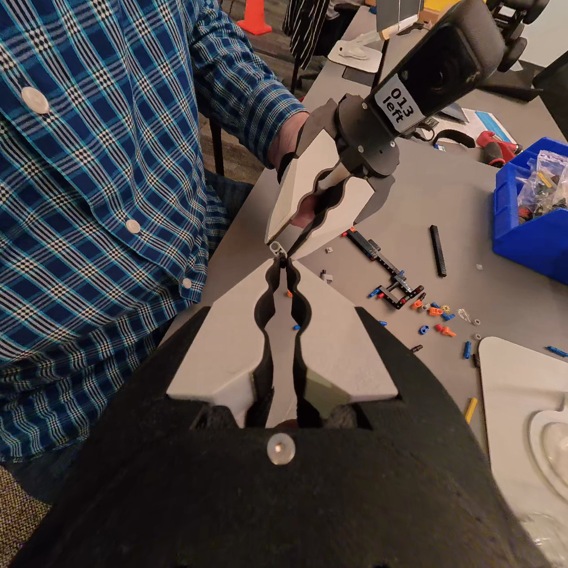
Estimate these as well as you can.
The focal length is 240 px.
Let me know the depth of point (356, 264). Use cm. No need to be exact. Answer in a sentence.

Point (356, 264) has a depth from the camera of 34 cm.

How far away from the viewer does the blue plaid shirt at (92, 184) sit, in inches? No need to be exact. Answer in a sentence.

The blue plaid shirt at (92, 184) has a depth from the camera of 6 in.

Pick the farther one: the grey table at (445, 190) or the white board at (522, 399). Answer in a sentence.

Of the grey table at (445, 190) and the white board at (522, 399), the more remote from the camera is the grey table.

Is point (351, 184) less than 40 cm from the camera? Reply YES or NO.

YES

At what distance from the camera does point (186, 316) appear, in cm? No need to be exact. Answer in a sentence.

In camera coordinates, point (186, 316) has a depth of 27 cm.

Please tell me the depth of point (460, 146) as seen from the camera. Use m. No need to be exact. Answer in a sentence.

Point (460, 146) sits 0.60 m from the camera.

